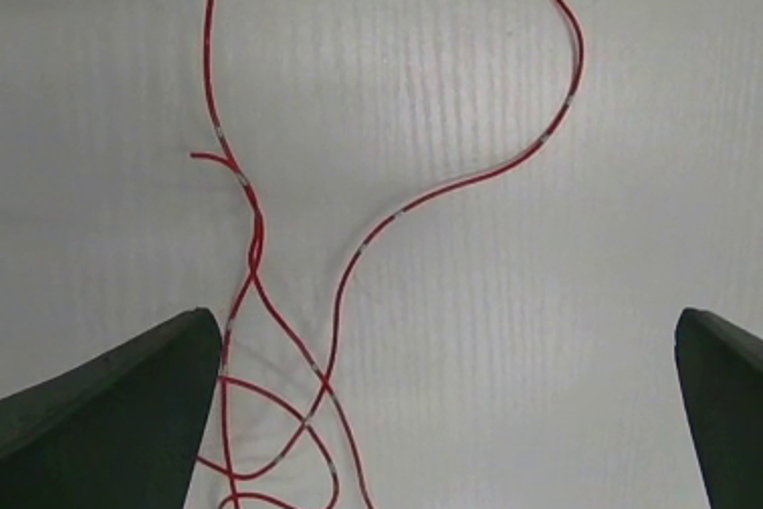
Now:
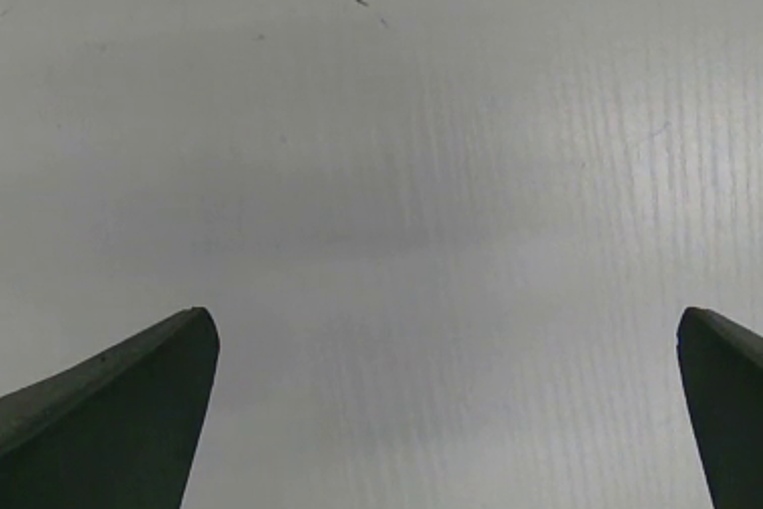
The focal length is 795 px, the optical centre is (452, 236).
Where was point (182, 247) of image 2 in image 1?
[25, 72]
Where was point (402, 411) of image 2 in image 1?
[292, 290]
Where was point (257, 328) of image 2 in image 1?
[121, 183]
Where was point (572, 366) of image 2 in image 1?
[478, 250]
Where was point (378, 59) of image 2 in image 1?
out of view
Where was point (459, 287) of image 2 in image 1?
[369, 155]
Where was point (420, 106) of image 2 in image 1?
out of view
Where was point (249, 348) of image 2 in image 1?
[108, 208]
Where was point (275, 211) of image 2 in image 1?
[157, 40]
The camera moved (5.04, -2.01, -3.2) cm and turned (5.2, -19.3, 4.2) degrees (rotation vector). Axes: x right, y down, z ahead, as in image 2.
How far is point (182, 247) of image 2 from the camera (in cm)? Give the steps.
Same point in image 1: (25, 72)
Lens distortion: small
Without the rotation = (25, 72) rotated by (-5.2, 19.3, -4.2) degrees = (323, 179)
Shift in x = 323 - 182 = 141 px
Pixels from centre = 323 - 452 = -129 px
Depth = (focal length * move right - pixels from centre * move ahead) / shift = (795 * 5.04 - (-129) * (-3.2)) / 141 = (4006.8 - 412.8) / 141 = 3594 / 141 = 25.5 cm
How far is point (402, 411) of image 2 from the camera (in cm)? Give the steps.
Same point in image 1: (292, 290)
Lens distortion: small
Without the rotation = (292, 290) rotated by (-5.2, 19.3, -4.2) degrees = (569, 365)
Shift in x = 569 - 402 = 167 px
Pixels from centre = 569 - 452 = 117 px
Depth = (focal length * move right - pixels from centre * move ahead) / shift = (795 * 5.04 - 117 * (-3.2)) / 167 = (4006.8 - (-374.4)) / 167 = 4381.2 / 167 = 26.2 cm
